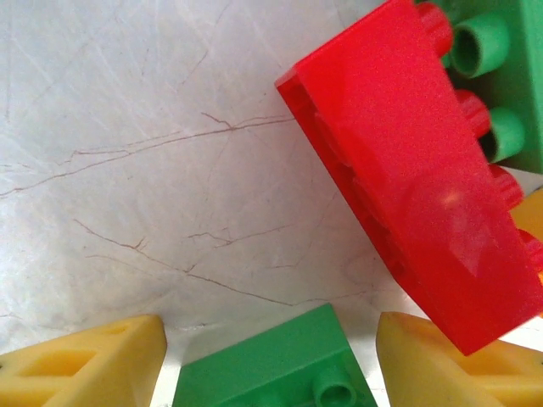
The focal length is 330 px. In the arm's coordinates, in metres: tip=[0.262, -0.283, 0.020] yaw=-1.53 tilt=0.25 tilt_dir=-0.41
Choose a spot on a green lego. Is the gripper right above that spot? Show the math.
Green lego: at (300, 364)
Where the gripper would land: (269, 330)
Offset right in the picture: about 0.006 m
Offset up in the picture: about 0.000 m
Picture right, in the arm's axes = (cos(yaw), sin(yaw)) = (cos(-1.53), sin(-1.53)) = (0.041, -0.999)
Picture up, in the arm's axes = (-sin(yaw), cos(yaw)) = (0.999, 0.041)
Move = offset right * picture right + offset up * picture up = 0.006 * (0.041, -0.999) + 0.000 * (0.999, 0.041) = (0.000, -0.006) m
Goal = tip + move = (0.262, -0.283) + (0.000, -0.006) = (0.262, -0.289) m
Length of the move = sqrt(0.000^2 + (-0.006)^2) = 0.006 m
Lined up (within 0.02 m)? 0.006 < 0.02, so yes
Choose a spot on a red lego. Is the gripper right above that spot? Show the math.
Red lego: at (374, 101)
Where the gripper would land: (269, 330)
Offset right in the picture: about 0.012 m
Offset up in the picture: about 0.060 m
Picture right, in the arm's axes = (cos(yaw), sin(yaw)) = (cos(-1.53), sin(-1.53)) = (0.041, -0.999)
Picture up, in the arm's axes = (-sin(yaw), cos(yaw)) = (0.999, 0.041)
Move = offset right * picture right + offset up * picture up = 0.012 * (0.041, -0.999) + 0.060 * (0.999, 0.041) = (0.060, -0.010) m
Goal = tip + move = (0.262, -0.283) + (0.060, -0.010) = (0.322, -0.293) m
Length of the move = sqrt(0.060^2 + (-0.010)^2) = 0.061 m
Lined up (within 0.02 m)? 0.061 >= 0.02, so no
